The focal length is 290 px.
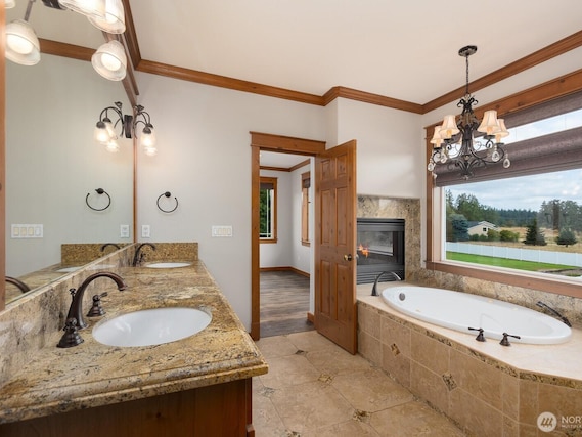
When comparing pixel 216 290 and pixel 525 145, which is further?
pixel 525 145

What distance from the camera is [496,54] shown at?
246 centimetres

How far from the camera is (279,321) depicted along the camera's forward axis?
12.1ft

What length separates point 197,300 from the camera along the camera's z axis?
1424mm

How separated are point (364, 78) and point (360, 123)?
502 millimetres

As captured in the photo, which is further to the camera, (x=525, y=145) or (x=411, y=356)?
(x=525, y=145)

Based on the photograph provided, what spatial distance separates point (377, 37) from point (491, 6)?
0.77m

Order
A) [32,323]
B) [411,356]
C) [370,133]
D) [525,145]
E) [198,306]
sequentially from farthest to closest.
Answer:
[370,133], [525,145], [411,356], [198,306], [32,323]

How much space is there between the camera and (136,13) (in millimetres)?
2138

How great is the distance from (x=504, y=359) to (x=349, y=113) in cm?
266

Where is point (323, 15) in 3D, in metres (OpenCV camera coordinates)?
(0.24, -1.45, 2.07)

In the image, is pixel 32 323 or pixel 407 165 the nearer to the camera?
pixel 32 323

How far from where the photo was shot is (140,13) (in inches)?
84.3

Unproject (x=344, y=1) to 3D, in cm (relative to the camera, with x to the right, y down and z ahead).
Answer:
(36, -145, 193)

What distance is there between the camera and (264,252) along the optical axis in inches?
285

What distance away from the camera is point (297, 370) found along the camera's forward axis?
2.48 meters

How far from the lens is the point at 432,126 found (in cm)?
347

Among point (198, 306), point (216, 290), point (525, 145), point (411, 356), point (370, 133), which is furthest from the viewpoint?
point (370, 133)

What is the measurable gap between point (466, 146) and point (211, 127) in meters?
2.41

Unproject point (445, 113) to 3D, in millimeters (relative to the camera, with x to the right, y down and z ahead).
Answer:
(1802, -1227, 3303)

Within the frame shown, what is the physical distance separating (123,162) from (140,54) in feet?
3.68

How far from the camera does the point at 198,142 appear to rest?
2990mm

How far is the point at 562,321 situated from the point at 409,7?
8.37 ft
